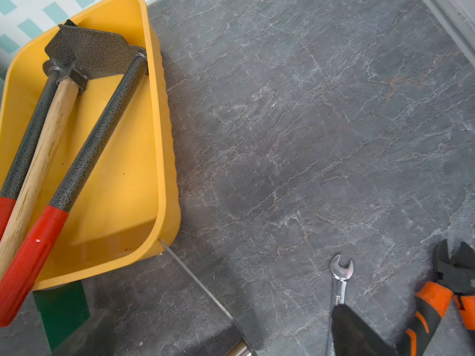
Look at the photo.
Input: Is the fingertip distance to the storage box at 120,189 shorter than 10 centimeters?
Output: No.
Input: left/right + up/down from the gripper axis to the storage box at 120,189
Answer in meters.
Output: 0.139 left; 0.067 down
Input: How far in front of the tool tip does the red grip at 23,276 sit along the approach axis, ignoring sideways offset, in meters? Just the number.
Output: 0.117
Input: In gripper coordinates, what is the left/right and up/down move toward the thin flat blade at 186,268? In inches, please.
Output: 1.6 left; 4.7 down
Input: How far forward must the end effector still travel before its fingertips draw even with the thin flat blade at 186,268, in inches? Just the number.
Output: 6.2
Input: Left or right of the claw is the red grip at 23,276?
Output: left
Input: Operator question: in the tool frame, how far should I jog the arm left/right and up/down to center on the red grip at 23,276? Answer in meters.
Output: 0.192 left; 0.092 down
